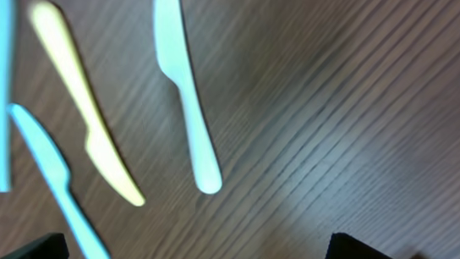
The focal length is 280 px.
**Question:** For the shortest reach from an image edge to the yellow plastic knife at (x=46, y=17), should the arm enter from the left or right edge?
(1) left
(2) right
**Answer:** 1

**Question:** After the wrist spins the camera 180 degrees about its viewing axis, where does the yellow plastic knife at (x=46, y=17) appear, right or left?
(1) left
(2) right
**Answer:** 2

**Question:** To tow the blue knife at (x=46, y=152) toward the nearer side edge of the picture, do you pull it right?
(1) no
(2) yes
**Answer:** 1

